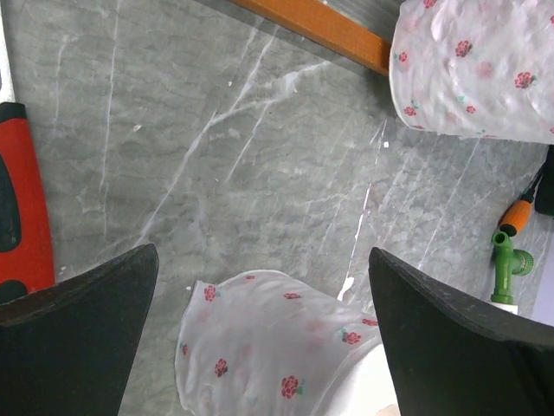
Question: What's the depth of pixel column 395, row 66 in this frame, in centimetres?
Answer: 26.2 cm, roughly.

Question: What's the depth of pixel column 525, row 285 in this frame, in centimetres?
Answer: 66.4 cm, roughly.

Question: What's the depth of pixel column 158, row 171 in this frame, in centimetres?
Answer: 20.5 cm, roughly.

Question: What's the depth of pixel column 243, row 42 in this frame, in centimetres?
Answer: 22.4 cm, roughly.

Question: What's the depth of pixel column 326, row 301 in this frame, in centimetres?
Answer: 21.4 cm, roughly.

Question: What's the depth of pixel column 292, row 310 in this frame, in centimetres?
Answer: 20.1 cm, roughly.

